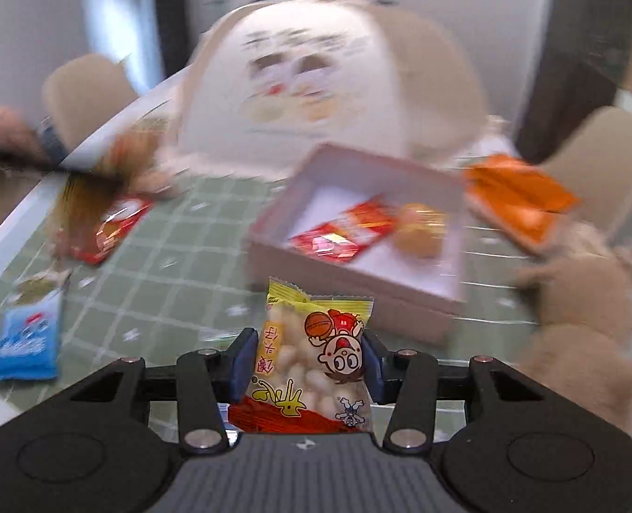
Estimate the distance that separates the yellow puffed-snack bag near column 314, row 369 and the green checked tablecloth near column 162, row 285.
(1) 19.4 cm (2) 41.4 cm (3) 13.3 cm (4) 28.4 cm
4
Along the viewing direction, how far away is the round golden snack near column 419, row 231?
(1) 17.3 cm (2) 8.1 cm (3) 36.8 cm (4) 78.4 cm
3
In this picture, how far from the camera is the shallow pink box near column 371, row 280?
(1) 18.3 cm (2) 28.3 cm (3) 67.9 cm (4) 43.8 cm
2
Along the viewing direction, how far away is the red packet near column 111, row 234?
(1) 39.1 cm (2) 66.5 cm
1
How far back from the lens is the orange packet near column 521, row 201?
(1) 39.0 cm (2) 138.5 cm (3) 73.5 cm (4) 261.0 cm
1
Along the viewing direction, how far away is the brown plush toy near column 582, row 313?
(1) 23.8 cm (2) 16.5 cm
1
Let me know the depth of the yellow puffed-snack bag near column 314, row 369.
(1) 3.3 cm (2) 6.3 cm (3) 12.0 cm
3
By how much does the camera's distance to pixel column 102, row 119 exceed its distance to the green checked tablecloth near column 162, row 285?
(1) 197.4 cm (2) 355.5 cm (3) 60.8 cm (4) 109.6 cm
3
